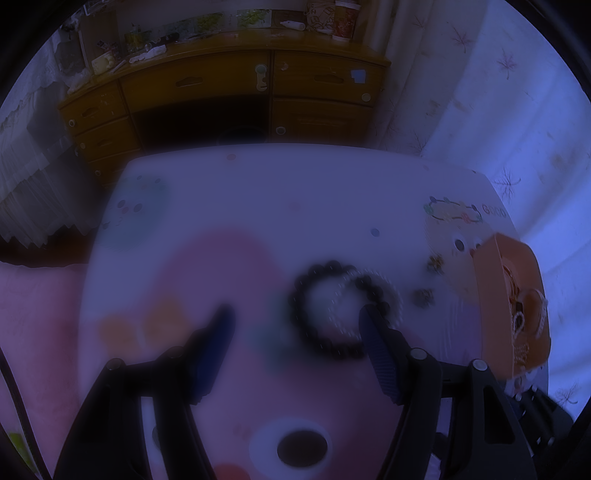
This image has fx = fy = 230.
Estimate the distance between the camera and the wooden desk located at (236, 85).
0.524 m
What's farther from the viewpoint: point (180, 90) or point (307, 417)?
Point (180, 90)
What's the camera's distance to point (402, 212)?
0.252 m
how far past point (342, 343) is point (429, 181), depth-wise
0.113 m
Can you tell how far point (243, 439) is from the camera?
0.134 m
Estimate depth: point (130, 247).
0.201 m
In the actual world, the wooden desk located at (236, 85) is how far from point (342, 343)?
0.695 m
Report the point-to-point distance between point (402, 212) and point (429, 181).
0.100 m
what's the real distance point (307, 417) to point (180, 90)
0.801 m
